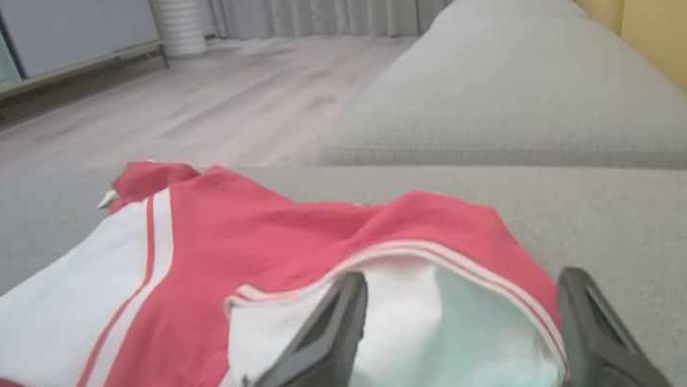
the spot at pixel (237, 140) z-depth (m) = 1.8
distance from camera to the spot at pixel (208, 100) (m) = 2.4
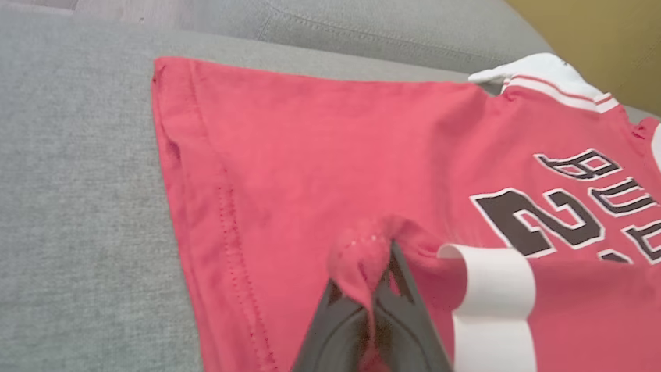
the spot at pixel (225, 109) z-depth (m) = 0.2
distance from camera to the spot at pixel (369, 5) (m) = 0.5
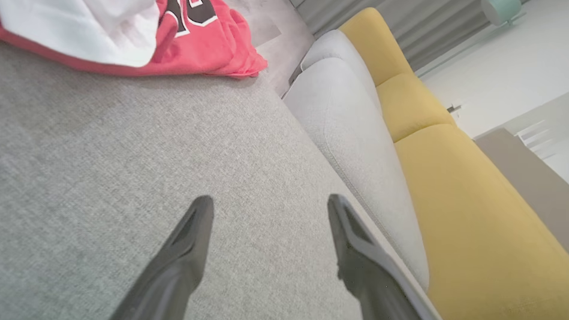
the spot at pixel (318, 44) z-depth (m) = 2.1
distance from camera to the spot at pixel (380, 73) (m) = 2.7
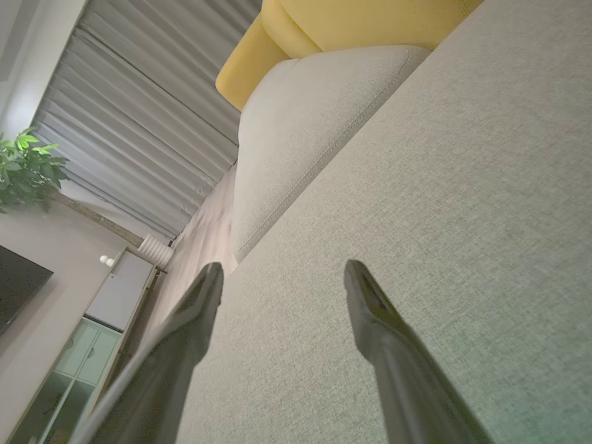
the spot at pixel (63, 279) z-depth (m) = 2.5
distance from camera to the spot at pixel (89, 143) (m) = 3.4
